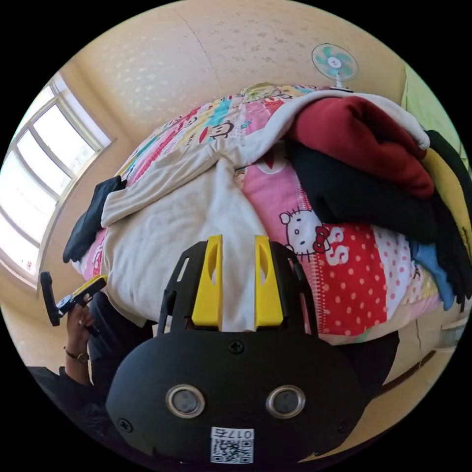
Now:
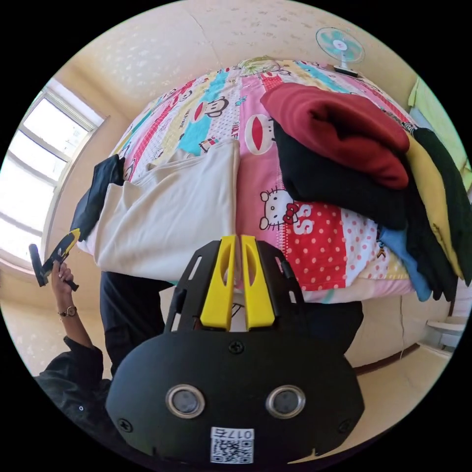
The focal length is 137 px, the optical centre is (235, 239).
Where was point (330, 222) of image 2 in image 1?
[365, 246]
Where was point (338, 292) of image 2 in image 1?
[378, 327]
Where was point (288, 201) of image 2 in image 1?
[316, 224]
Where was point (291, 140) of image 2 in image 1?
[314, 153]
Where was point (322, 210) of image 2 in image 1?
[355, 233]
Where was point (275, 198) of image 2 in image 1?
[299, 220]
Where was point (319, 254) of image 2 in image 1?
[358, 288]
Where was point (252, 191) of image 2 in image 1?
[271, 213]
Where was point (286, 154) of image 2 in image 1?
[309, 169]
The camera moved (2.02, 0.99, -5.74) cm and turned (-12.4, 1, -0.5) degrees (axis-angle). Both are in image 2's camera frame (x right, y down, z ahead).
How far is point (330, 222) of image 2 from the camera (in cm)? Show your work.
Match in image 1: (365, 246)
Lens distortion: too large to triangulate
Estimated depth ≈ 20.3 cm
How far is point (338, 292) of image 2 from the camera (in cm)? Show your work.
Match in image 1: (378, 327)
Lens distortion: too large to triangulate
Estimated depth ≈ 19.6 cm
